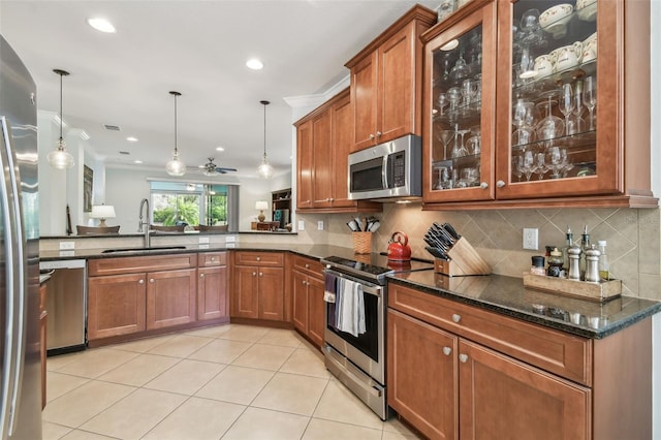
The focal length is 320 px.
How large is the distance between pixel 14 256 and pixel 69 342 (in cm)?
255

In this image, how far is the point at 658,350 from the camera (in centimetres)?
136

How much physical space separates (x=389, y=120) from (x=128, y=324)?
312cm

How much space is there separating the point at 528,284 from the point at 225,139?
574 cm

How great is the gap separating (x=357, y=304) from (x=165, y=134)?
5172mm

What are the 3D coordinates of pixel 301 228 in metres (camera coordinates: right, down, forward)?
(-0.37, 0.11, 4.05)

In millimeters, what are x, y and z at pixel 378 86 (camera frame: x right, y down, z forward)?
(366, -1019, 2436)

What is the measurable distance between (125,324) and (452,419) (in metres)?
3.07

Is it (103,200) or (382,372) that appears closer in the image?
(382,372)

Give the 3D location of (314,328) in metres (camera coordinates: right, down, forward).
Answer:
(-0.15, 1.01, 2.98)

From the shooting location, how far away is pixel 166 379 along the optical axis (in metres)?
2.47

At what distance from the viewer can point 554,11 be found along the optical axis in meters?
1.47

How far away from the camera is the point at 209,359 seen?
282cm

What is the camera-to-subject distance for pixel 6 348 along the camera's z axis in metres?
0.98

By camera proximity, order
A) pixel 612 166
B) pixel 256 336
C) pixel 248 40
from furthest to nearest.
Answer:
pixel 256 336 → pixel 248 40 → pixel 612 166

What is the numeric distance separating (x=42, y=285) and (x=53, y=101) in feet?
10.7

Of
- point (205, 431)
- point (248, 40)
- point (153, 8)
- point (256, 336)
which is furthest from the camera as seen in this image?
point (256, 336)

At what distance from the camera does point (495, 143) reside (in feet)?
5.44

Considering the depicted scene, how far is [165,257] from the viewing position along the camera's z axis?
132 inches

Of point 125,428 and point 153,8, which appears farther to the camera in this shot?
point 153,8

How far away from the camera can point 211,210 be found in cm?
1019

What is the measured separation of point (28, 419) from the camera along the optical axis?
121 centimetres
